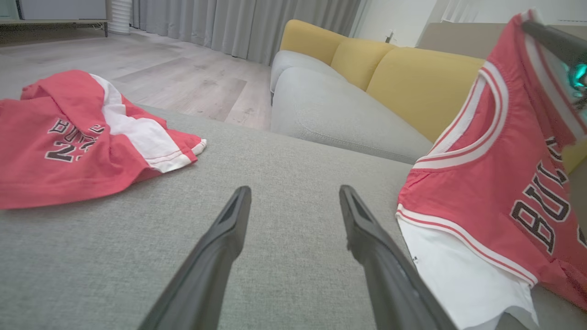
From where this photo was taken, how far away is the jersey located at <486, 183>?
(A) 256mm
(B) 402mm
A
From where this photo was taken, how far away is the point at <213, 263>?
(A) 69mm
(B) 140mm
A
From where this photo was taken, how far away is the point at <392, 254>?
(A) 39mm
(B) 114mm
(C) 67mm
C
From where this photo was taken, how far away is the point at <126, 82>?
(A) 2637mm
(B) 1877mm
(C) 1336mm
C
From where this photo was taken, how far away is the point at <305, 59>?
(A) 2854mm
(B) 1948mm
B
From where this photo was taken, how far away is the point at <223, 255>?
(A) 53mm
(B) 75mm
B
